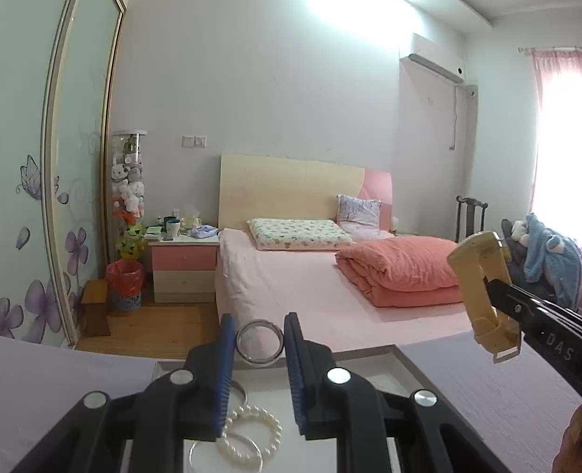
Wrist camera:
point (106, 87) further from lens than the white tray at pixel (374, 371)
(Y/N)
Y
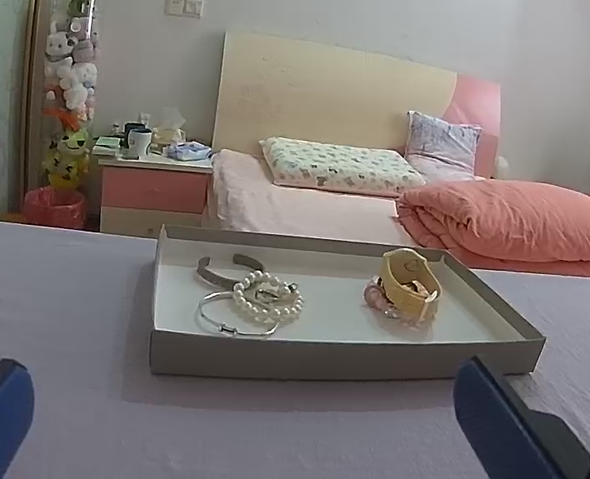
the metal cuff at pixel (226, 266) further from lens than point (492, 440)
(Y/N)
Y
